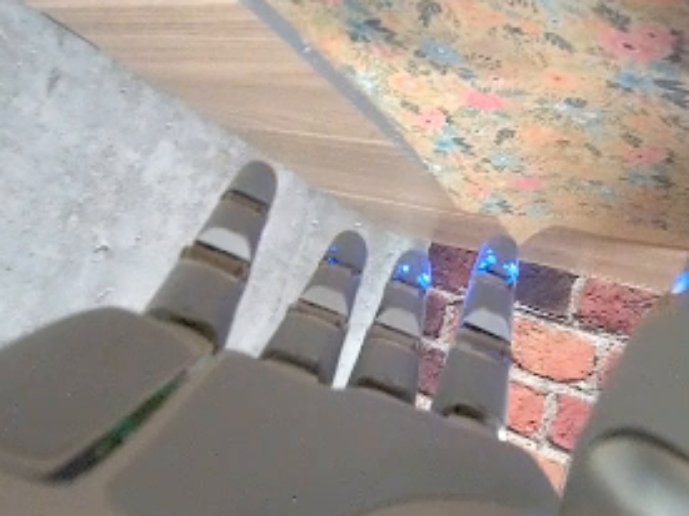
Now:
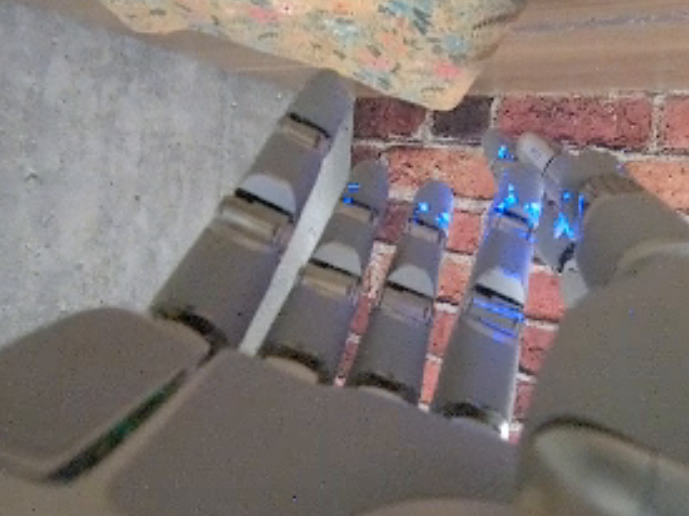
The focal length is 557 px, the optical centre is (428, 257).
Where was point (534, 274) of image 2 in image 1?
hidden
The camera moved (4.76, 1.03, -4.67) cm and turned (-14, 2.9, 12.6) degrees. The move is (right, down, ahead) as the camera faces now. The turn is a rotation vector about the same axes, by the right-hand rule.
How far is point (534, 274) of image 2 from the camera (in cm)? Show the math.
Match in image 1: hidden, so can't triangulate
Depth by eye ≈ 72.6 cm
